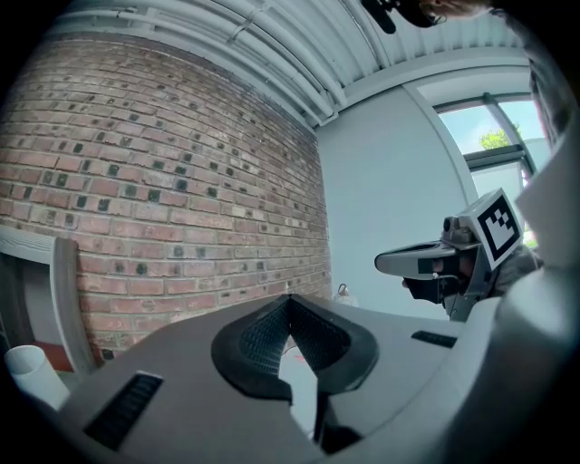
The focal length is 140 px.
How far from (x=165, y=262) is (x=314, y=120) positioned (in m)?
1.766

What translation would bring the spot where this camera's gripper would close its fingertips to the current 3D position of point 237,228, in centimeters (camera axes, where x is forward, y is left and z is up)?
(44.5, 22.8, 6.2)

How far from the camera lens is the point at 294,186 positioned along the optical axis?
2.936 feet

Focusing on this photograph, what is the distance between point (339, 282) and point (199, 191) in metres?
1.105

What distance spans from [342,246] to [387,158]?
2.671ft

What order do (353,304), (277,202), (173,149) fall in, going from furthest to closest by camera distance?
(277,202)
(353,304)
(173,149)

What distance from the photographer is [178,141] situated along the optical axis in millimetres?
390

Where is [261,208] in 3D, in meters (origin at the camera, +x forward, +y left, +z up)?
(0.663, 0.141, 0.110)

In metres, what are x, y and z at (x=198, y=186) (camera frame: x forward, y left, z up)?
(0.449, 0.350, 0.171)

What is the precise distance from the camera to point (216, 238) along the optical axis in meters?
0.481

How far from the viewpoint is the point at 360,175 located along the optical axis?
40.32 inches

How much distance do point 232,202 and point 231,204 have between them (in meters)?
0.010

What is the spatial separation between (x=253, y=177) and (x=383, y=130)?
1.197m

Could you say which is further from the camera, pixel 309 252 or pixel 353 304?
pixel 309 252

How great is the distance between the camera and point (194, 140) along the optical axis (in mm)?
440

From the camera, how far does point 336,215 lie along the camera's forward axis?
3.727 ft

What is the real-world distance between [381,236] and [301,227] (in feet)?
1.921

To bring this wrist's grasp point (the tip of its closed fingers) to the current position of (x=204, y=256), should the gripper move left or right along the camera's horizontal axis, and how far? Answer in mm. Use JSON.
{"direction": "left", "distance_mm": 314}

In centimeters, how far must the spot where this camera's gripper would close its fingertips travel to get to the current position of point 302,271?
74.6

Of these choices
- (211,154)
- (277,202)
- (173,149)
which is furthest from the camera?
(277,202)

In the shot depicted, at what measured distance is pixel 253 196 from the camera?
0.637 meters

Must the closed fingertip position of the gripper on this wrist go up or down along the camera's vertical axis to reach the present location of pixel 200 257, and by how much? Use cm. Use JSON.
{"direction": "down", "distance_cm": 4.2}

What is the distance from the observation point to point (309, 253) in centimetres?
91.1

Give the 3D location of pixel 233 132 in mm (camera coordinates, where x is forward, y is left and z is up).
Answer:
(587, 292, 508)

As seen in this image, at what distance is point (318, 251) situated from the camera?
0.999 metres

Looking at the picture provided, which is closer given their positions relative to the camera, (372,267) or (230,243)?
(230,243)

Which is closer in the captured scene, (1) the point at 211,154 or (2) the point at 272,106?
(1) the point at 211,154
